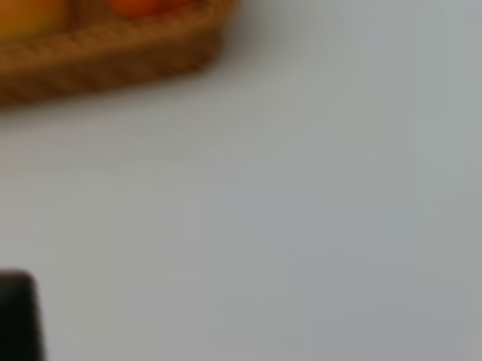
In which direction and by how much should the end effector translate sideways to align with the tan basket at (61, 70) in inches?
The arm's lateral step to align the jaws with the tan basket at (61, 70) is 5.6 inches to the left.

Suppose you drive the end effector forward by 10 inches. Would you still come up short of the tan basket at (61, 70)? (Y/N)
Y

